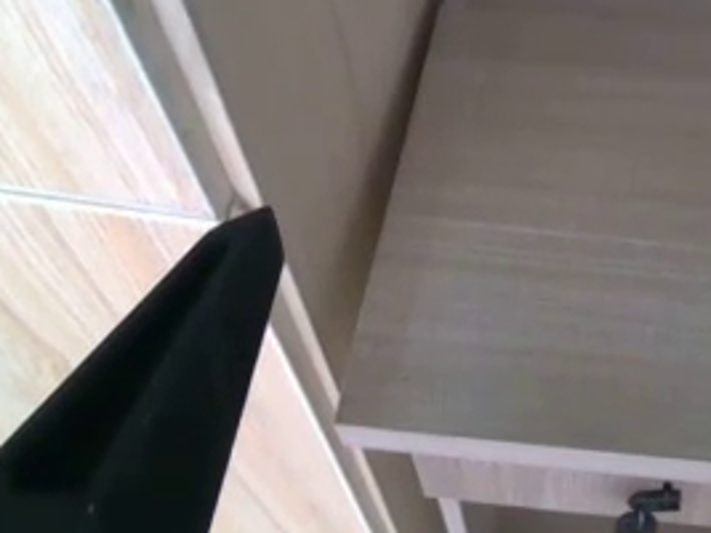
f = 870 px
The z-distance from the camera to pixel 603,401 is 0.423 metres.
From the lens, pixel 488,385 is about 0.438 metres away.
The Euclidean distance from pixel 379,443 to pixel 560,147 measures 0.205 metres.
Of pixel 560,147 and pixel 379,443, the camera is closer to pixel 379,443.
